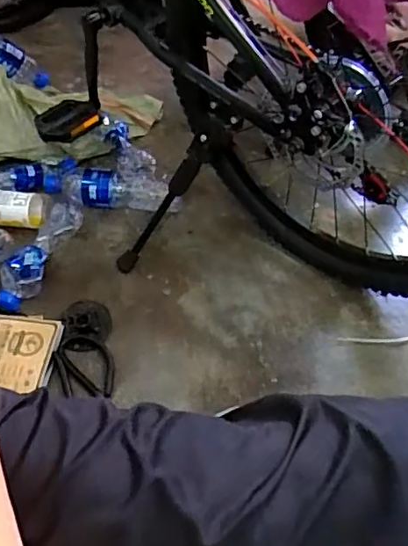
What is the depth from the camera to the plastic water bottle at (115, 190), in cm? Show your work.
Edge pixels: (63, 184), (167, 193)
Physical size across the line of sight ≈ 17.7 cm
Apparent size = sqrt((167 - 63)^2 + (193 - 184)^2) = 104 px
Focal length ≈ 540 px
Depth = focal length * physical size / apparent size = 540 * 17.7 / 104 = 91.9 cm
